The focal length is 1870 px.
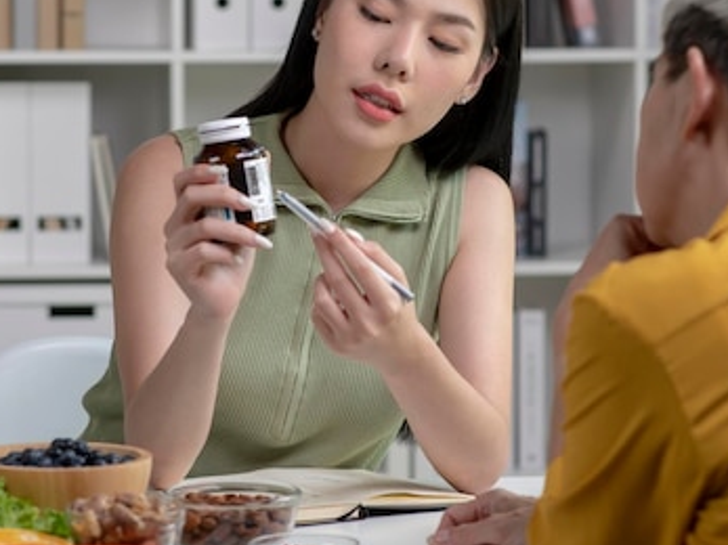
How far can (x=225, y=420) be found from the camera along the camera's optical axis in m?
2.17

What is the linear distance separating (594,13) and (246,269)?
2.26m

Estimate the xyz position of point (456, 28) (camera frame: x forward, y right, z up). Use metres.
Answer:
(2.14, 0.11, 0.28)

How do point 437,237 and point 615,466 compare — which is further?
point 437,237

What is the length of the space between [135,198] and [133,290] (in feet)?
0.37

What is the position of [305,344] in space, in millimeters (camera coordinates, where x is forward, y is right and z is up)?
(2186, -69, -84)

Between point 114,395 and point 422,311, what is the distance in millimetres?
389

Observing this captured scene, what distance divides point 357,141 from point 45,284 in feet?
5.71

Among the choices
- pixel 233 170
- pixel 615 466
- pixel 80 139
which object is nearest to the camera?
pixel 615 466

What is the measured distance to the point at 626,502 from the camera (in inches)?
52.8

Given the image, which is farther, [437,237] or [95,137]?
[95,137]

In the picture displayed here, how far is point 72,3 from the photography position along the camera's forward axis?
146 inches

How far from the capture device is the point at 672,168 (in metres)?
1.44

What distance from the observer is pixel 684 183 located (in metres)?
1.44

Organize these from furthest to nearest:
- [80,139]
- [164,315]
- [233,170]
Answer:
1. [80,139]
2. [164,315]
3. [233,170]

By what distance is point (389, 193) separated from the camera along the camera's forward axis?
7.46 ft

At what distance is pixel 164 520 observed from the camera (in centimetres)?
151

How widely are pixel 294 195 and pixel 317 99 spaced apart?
0.39 feet

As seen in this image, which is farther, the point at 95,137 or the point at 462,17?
the point at 95,137

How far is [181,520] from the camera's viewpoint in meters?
1.56

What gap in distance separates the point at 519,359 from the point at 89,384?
160 centimetres

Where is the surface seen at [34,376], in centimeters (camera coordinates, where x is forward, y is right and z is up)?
(244, -43, -14)

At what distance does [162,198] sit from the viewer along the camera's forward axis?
2.16 metres
